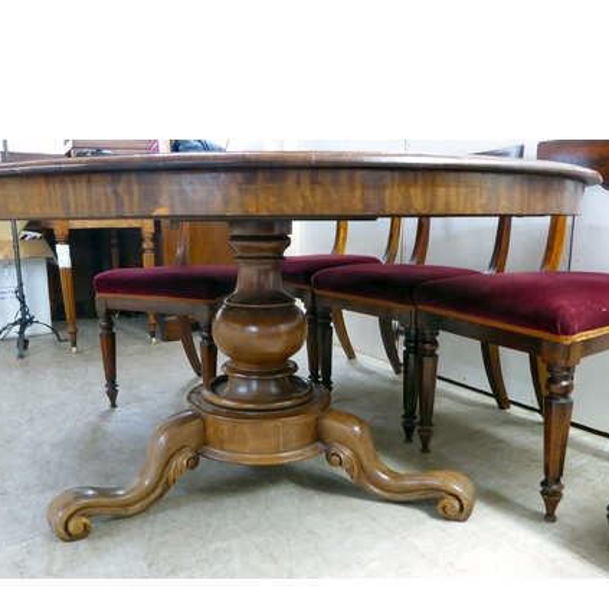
The table base located at (258, 449) appears at a camera distance of 2.16 m.
The span of the table base located at (258, 449) along its longest direction is 0.95 m.
The black metal stand sits 3.99 m from the camera.
Out of the carved scroll foot located at (141, 490) and the oval table top, closest to the camera is the oval table top.
